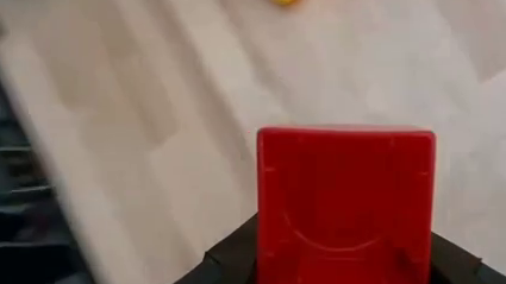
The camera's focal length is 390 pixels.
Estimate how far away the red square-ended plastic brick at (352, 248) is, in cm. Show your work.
Physical size ~ 3.3 cm
Opposite edges: (257, 248), (430, 248)
Size in the image = 430 - 257 = 173 px
Depth = focal length * physical size / size in the image = 390 * 3.3 / 173 = 7.4 cm
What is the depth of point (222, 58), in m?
0.34
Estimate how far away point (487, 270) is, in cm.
7.2
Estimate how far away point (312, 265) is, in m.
0.07
